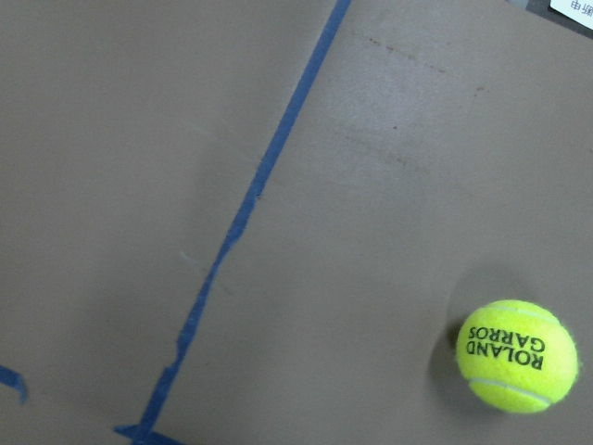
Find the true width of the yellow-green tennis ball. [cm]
6.7 cm.
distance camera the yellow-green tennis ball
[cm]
25.2 cm.
